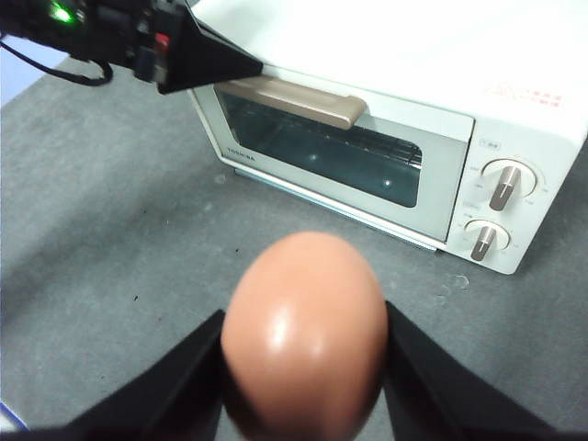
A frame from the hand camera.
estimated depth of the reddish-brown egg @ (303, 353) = 0.08 m
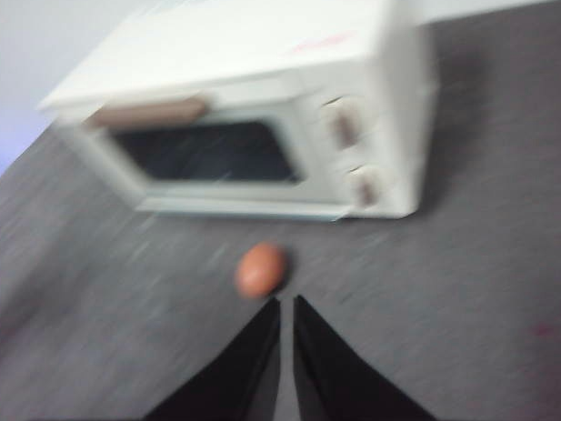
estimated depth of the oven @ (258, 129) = 0.37 m
